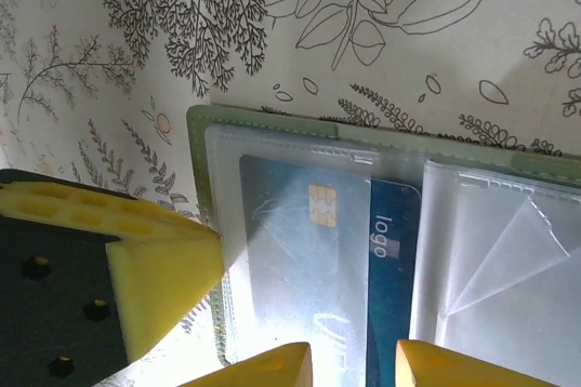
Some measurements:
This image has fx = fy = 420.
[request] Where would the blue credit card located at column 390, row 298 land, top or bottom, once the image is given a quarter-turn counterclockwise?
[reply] top
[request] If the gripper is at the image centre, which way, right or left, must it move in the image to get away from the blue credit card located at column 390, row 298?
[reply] left
